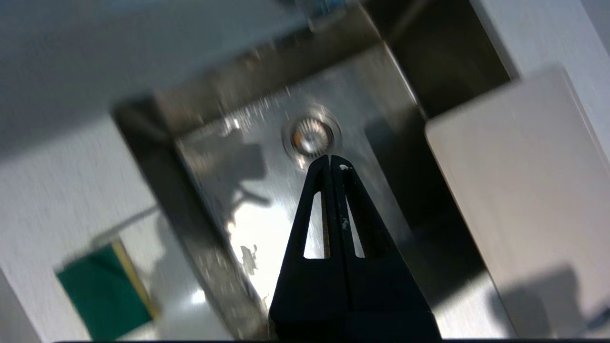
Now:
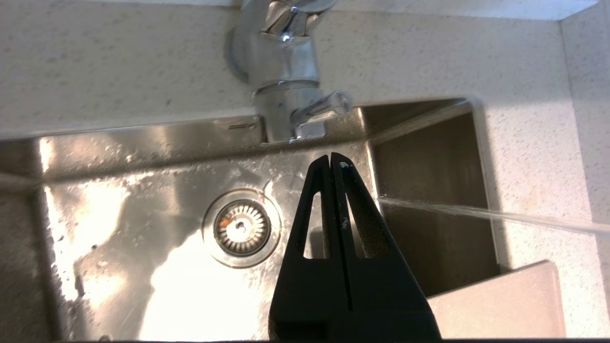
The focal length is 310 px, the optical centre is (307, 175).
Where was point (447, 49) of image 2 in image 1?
out of view
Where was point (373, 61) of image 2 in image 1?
out of view
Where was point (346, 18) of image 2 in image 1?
out of view
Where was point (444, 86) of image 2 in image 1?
out of view
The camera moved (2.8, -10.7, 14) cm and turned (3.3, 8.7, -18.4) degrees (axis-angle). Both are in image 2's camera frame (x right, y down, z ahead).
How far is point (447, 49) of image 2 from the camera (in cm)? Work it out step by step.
In image 1: out of view, so can't triangulate
Depth by eye ~ 35.8 cm
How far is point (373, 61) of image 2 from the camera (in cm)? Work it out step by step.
In image 1: out of view, so can't triangulate
Depth by eye ~ 33.2 cm
